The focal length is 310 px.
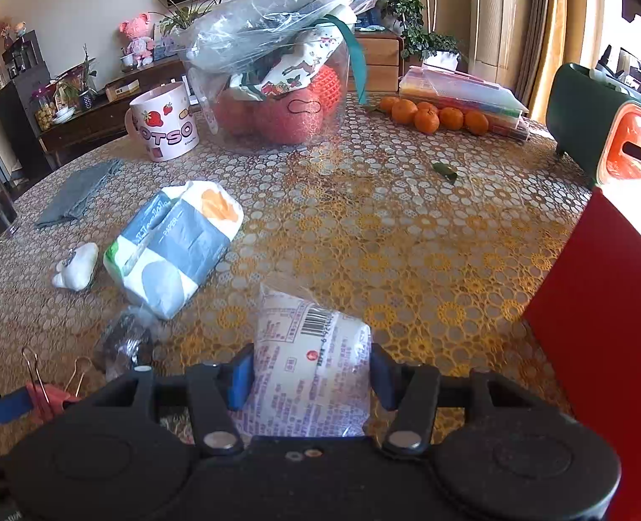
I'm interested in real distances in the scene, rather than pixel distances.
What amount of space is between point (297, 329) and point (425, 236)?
0.161 meters

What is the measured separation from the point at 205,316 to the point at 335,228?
12.4cm

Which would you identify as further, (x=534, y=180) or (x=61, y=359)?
(x=534, y=180)

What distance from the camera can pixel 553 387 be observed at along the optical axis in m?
0.148

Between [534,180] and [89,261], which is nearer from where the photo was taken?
[89,261]

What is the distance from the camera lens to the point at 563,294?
0.145m

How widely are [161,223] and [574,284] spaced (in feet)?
0.886

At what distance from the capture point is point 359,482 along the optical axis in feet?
0.146

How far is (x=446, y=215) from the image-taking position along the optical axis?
26.2 cm

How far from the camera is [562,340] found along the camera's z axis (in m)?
0.147

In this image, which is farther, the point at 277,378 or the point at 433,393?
the point at 277,378

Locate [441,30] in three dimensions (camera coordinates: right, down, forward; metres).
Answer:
(0.654, -1.247, 1.251)

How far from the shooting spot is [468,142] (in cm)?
36.2

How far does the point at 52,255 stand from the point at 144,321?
0.232 m

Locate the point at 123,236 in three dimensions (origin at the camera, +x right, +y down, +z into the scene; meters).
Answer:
(-0.142, -0.019, 0.194)

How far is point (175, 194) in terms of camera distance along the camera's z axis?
0.706 feet

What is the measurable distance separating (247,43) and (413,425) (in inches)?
14.71

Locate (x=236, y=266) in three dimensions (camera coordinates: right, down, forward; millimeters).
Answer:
(-64, 4, 236)

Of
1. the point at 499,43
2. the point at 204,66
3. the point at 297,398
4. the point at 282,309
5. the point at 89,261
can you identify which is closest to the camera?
the point at 297,398

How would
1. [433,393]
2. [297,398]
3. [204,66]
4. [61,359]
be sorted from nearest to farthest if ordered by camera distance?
1. [433,393]
2. [297,398]
3. [61,359]
4. [204,66]

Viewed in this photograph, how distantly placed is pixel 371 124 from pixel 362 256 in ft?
0.830

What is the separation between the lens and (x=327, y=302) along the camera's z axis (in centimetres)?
20.8

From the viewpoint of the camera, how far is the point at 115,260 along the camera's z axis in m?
0.188
